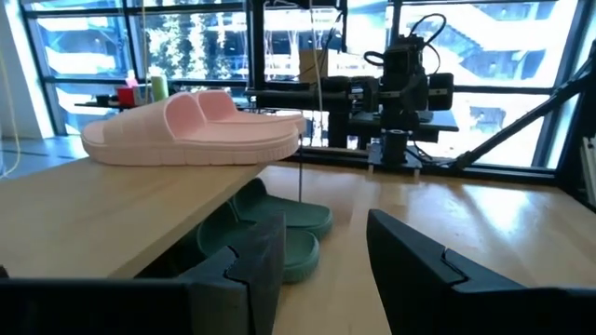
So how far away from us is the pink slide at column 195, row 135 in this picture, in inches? 12.3 inches
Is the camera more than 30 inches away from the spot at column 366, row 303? nope
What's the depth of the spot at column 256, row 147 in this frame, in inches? 11.8 inches
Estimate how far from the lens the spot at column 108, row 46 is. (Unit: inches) 124.0 inches
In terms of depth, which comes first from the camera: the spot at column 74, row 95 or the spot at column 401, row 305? the spot at column 401, row 305
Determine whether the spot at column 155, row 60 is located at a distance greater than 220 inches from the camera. nope
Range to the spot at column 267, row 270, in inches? 2.8 inches
